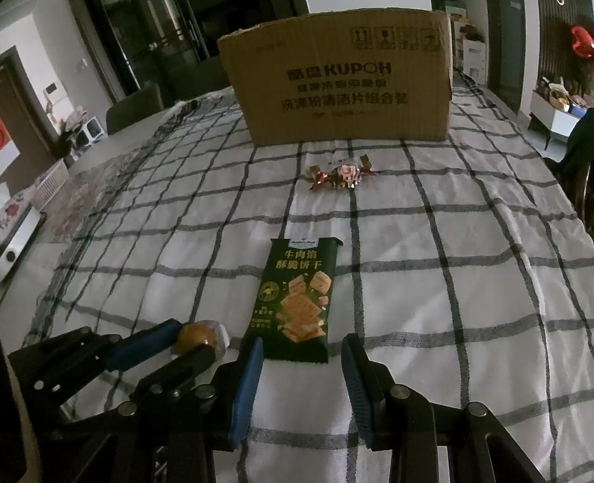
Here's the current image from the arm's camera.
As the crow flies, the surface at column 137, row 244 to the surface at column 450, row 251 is thirty centimetres.
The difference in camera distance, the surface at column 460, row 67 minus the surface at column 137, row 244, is two hundred eight centimetres.
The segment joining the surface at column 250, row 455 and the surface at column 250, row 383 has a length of six centimetres.
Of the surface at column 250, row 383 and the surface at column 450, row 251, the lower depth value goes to the surface at column 250, row 383.
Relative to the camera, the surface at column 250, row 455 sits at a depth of eleven centimetres.
